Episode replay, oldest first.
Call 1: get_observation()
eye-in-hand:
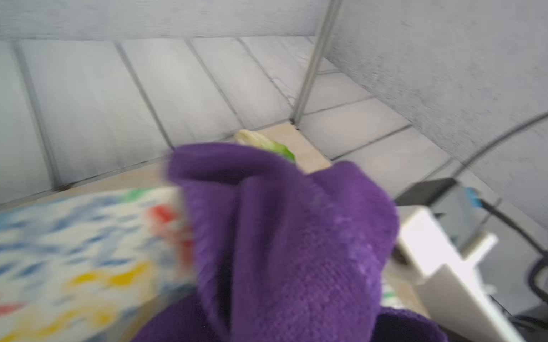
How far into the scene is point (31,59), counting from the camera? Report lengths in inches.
15.0
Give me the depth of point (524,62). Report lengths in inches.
17.1
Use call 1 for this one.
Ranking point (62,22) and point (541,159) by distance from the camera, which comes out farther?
point (541,159)
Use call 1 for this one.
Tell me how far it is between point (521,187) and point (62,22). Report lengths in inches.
34.8
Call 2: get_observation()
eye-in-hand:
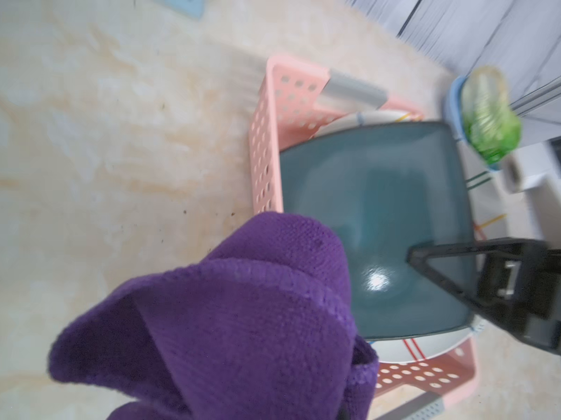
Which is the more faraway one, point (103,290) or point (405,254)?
point (405,254)
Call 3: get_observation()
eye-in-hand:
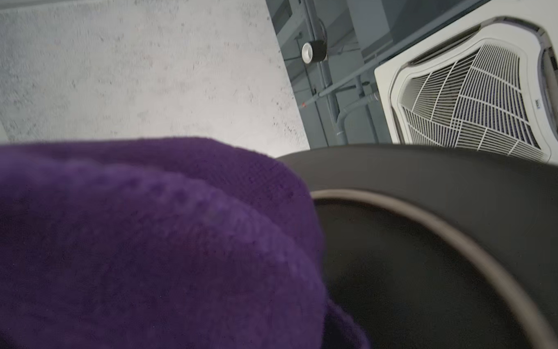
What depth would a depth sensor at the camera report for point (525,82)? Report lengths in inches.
48.0
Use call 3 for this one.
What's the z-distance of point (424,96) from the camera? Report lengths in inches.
61.2
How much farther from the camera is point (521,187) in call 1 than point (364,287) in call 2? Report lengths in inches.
11.1
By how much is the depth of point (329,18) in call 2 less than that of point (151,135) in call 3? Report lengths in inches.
10.7
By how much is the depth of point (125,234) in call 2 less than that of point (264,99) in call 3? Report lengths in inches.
22.5
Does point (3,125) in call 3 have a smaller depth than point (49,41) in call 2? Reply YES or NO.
NO
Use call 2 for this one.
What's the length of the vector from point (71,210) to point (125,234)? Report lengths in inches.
1.5
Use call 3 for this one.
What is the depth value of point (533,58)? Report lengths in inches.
46.3
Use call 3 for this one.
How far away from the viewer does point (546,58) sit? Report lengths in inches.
45.8
